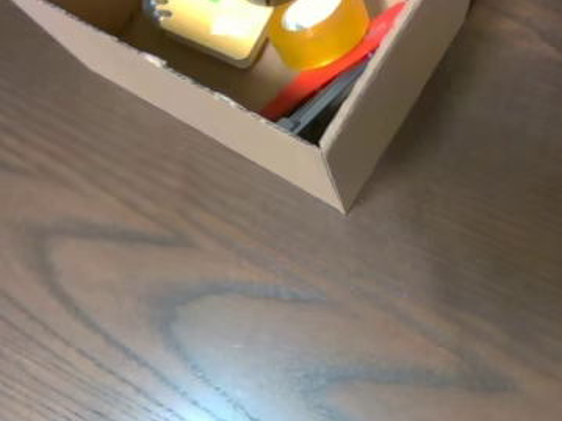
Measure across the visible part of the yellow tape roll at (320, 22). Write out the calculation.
Actual size ≈ 5.2 cm
Edges: (268, 33), (365, 33)
Apparent size = 365 − 268 = 97 px
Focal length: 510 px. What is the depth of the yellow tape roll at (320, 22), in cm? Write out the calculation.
Depth = focal length × actual size ÷ apparent size = 510 × 5.2 ÷ 97 = 27.3 cm
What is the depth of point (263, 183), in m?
0.298
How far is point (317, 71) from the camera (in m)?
0.272
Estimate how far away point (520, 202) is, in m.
0.278
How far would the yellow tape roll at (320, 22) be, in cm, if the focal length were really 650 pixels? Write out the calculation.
Depth = focal length × actual size ÷ apparent size = 650 × 5.2 ÷ 97 = 34.8 cm
